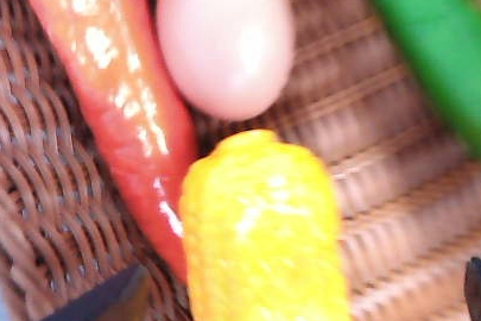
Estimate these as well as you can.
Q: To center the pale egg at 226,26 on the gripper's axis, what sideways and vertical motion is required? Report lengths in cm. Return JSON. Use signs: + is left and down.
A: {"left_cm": 2.6, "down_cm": -4.7}
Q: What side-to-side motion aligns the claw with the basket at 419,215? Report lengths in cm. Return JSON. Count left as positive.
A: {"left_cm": -4.0}
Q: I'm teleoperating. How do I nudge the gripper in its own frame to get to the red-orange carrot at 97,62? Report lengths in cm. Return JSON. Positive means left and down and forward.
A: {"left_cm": 6.4, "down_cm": -3.7, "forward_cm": 5.7}
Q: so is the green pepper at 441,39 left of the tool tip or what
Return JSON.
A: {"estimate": false}
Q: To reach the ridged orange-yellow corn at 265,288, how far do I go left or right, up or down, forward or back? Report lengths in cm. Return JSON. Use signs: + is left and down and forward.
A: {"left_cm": 1.2, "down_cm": 1.5, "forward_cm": 1.6}
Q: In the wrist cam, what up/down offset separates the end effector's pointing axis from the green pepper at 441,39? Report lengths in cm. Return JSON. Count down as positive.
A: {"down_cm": -4.2}
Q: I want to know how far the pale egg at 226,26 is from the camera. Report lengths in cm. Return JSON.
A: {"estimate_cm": 16.7}
